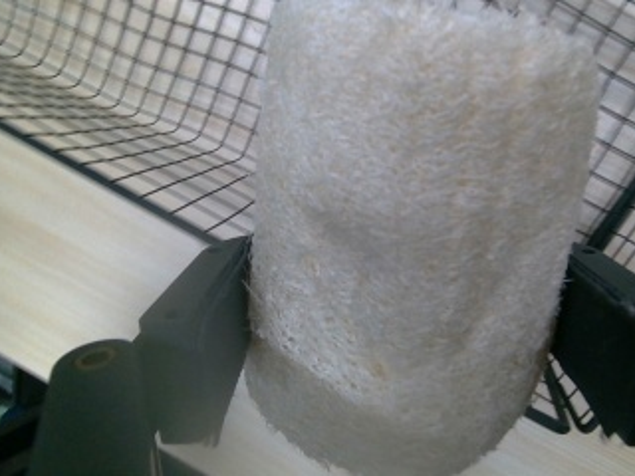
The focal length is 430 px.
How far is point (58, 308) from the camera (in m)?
0.282
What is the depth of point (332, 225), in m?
0.067
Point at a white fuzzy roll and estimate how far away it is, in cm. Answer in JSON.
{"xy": [429, 114], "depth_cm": 5.9}
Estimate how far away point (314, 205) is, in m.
0.068
